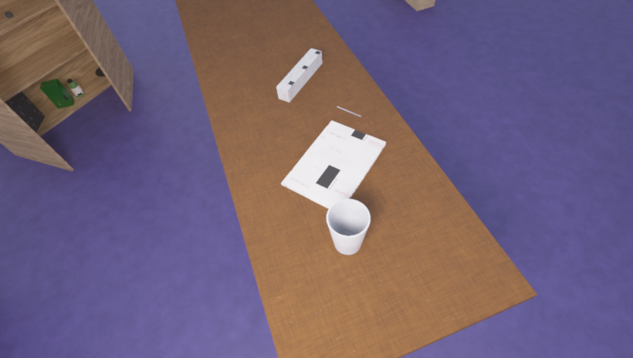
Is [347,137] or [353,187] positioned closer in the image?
[353,187]

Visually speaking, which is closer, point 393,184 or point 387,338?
point 387,338

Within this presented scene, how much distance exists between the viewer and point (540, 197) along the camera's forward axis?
169.5cm

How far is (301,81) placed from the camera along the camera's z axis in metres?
1.094

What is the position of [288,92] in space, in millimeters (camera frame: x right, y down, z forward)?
(-84, -258, 1046)

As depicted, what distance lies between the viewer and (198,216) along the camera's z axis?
175.2cm

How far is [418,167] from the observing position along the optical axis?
0.906 m

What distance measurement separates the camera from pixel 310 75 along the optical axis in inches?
44.64

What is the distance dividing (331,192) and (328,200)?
0.077ft

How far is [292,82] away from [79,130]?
1.779 m

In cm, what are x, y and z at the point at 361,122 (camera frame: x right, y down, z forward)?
(12.9, -16.2, 101.0)

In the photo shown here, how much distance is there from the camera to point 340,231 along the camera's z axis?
31.69 inches

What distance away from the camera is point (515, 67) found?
224.5 cm

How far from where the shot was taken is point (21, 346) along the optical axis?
1.441 meters

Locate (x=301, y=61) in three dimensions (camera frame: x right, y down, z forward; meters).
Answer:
(-0.048, -0.372, 1.114)

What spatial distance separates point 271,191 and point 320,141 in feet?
0.652

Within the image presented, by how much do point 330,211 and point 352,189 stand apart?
6.32 inches

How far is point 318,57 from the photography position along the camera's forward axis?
113.5cm

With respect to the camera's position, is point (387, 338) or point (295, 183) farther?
point (295, 183)

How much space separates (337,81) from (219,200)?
3.205 feet

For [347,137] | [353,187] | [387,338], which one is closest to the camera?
[387,338]

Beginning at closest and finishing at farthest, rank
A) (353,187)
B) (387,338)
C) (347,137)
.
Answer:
1. (387,338)
2. (353,187)
3. (347,137)

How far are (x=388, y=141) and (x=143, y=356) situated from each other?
1.271m
